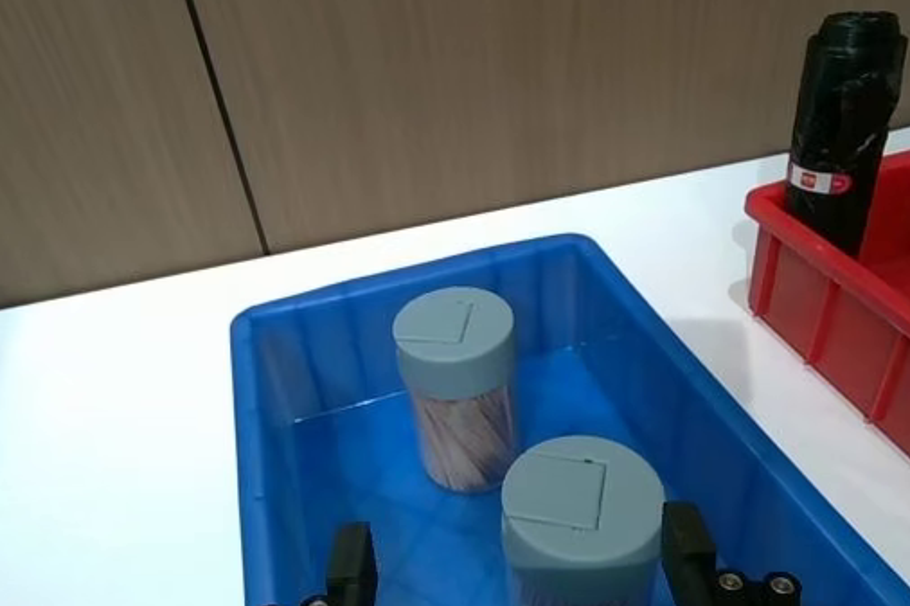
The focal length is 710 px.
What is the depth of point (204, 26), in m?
0.42
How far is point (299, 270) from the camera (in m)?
0.49
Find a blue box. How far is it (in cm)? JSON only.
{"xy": [328, 443], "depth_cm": 34.2}
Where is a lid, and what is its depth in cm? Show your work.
Pixel: (452, 331)
Endpoints: (396, 343), (513, 343)
Apparent span = 513 - 396 = 117 px
Real span ~ 4.5 cm
Depth = focal length * real span / apparent span = 710 * 4.5 / 117 = 27.3 cm
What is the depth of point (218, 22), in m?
0.42
